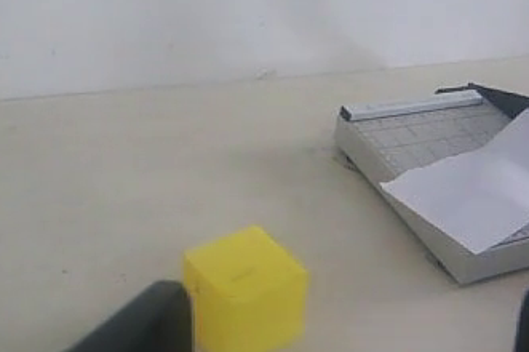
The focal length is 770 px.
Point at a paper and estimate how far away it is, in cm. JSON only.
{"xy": [481, 194], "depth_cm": 66.5}
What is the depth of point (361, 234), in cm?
65.8
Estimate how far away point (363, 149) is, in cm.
71.7
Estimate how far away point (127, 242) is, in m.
0.605
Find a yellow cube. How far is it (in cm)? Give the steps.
Position in the image: (246, 287)
Opposite edges: (225, 237), (269, 351)
Size in the image = sqrt((269 - 225)**2 + (351 - 237)**2) = 122 px
Physical size ~ 8.3 cm
Distance from the camera = focal length * physical size / size in the image = 770 * 8.3 / 122 = 52.4 cm
